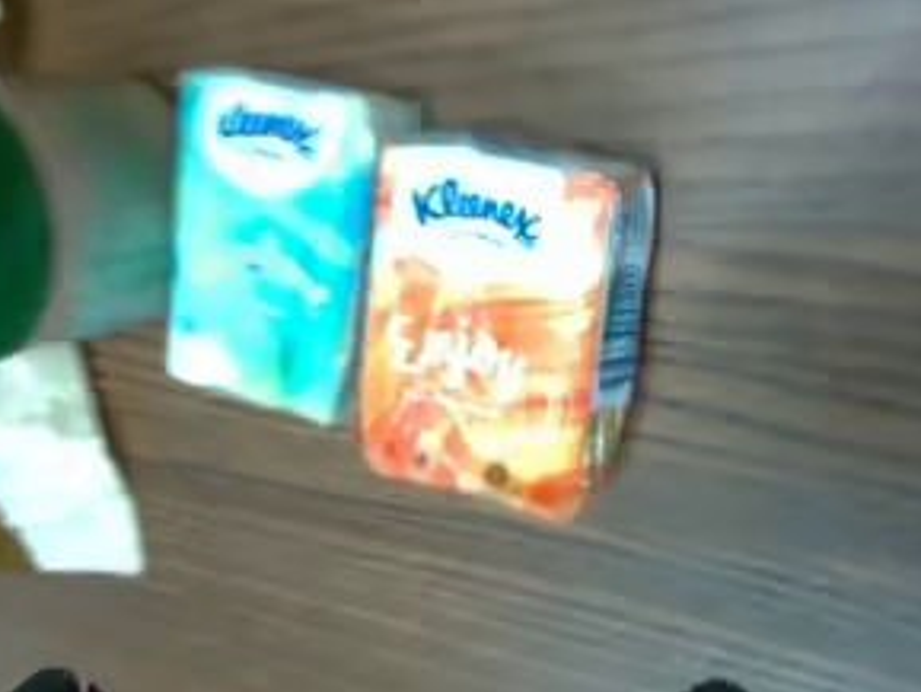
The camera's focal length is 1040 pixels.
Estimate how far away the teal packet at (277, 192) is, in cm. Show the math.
Physical size ≈ 7.5 cm
Opposite edges: (229, 394), (305, 81)
Apparent size = √((305 - 229)² + (394 - 81)²) = 322 px
Distance from the camera = focal length × physical size / apparent size = 1040 × 7.5 / 322 = 24.2 cm
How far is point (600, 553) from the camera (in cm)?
24.2
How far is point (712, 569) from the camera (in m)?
0.230
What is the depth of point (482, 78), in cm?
23.0
